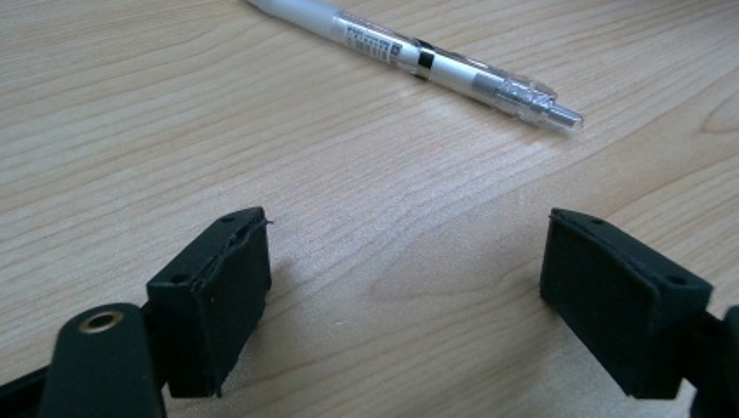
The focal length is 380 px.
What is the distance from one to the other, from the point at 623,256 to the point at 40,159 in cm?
16.3

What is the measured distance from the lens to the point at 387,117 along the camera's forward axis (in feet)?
0.43

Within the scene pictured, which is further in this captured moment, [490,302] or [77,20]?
[77,20]

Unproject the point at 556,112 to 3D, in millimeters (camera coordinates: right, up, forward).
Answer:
(62, 31, 122)

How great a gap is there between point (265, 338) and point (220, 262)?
0.04 meters

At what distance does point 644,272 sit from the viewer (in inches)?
2.43

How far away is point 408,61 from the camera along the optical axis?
137 mm

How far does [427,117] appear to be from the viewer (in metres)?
0.13

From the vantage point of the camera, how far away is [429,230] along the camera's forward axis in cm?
11.0

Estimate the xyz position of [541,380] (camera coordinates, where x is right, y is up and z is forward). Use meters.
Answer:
(0.042, -0.042, 0.091)

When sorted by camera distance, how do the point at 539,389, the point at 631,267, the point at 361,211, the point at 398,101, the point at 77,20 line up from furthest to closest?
1. the point at 77,20
2. the point at 398,101
3. the point at 361,211
4. the point at 539,389
5. the point at 631,267

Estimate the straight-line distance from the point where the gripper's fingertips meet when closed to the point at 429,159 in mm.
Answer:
26

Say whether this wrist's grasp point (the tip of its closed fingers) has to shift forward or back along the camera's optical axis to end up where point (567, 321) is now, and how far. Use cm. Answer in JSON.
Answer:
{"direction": "back", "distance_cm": 2.5}

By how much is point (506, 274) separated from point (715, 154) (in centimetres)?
8.8

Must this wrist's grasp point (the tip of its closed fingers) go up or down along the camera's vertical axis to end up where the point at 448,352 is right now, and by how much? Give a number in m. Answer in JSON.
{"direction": "down", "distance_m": 0.029}

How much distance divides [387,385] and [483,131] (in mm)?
86

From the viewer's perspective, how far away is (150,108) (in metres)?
0.13

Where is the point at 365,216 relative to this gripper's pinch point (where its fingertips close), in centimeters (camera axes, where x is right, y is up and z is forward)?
(-1.1, 0.4, 0.0)

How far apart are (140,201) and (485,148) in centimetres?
11.0

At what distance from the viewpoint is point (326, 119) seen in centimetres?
13.1

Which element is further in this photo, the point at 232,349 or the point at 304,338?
the point at 304,338

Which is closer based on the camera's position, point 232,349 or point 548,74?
point 232,349

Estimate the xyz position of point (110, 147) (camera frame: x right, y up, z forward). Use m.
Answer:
(-0.085, 0.020, 0.125)

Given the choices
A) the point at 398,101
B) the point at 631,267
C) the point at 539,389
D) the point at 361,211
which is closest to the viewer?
the point at 631,267

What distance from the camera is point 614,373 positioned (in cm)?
6.8

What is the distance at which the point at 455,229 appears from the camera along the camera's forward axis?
0.11 m

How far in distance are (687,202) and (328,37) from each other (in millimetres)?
136
